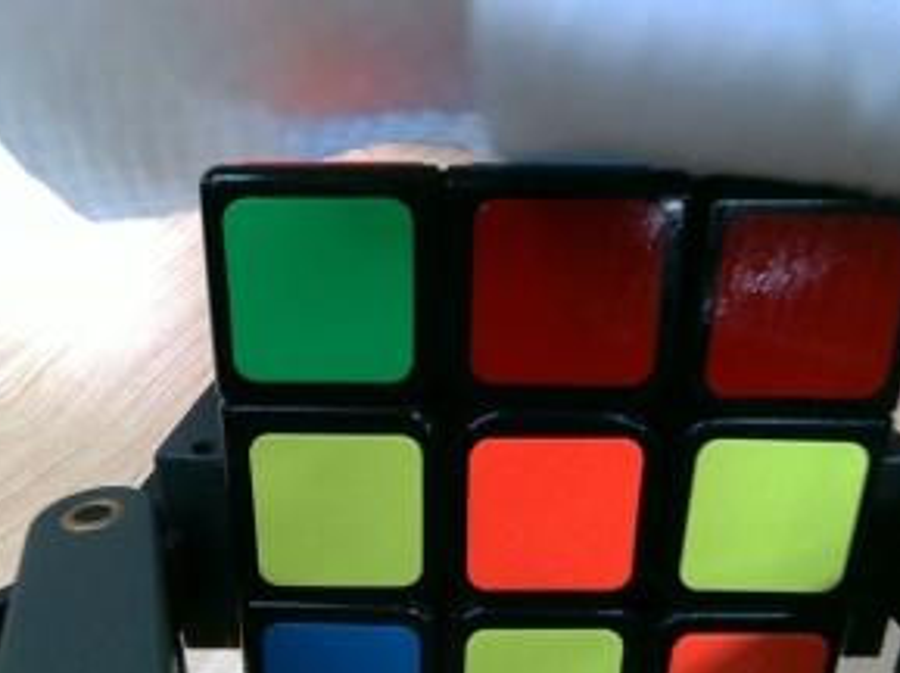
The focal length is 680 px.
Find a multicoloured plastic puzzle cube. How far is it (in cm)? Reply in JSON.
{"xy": [562, 359], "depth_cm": 6.4}
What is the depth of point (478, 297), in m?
0.063
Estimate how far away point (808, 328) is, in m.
0.062
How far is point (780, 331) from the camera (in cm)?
6.2
